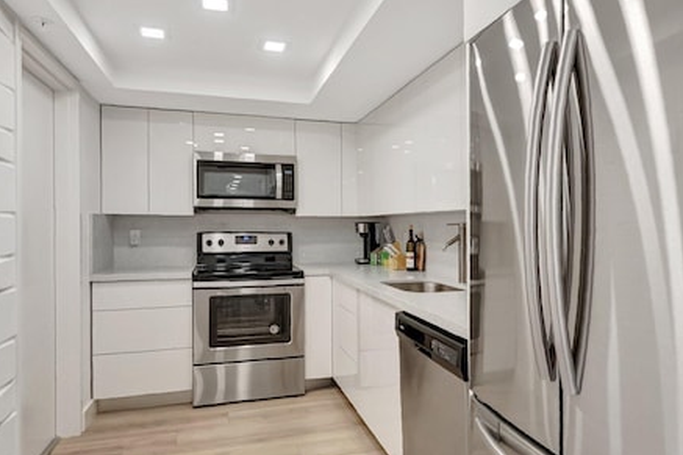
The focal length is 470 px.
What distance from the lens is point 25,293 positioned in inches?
97.5

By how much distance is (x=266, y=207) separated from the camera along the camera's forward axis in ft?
12.6

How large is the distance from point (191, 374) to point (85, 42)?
2.20 metres

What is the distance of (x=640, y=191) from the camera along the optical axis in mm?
811

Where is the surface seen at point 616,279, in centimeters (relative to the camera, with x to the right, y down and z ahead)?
(52, 10, 86)

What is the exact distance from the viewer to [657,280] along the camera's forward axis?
78cm

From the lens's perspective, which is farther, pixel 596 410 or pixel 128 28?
pixel 128 28

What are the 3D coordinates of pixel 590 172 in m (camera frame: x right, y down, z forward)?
(0.50, -0.11, 0.92)

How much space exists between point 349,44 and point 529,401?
1.92 m

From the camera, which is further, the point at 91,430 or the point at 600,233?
the point at 91,430

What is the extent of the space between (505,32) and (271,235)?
3.11 meters

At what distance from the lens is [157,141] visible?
366 centimetres

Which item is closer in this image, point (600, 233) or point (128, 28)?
point (600, 233)

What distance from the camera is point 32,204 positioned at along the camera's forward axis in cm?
255

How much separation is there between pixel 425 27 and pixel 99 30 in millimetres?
1745

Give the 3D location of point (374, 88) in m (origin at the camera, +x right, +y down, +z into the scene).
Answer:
(0.22, -0.91, 3.09)

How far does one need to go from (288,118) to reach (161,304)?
1.74m

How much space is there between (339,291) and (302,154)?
4.07 feet

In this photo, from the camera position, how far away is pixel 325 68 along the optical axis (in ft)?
9.73

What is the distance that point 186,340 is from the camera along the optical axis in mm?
3393

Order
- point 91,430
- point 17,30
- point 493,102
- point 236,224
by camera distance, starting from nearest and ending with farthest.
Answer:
point 493,102 → point 17,30 → point 91,430 → point 236,224

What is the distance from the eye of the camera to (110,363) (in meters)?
3.26

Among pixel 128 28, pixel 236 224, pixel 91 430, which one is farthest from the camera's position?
pixel 236 224
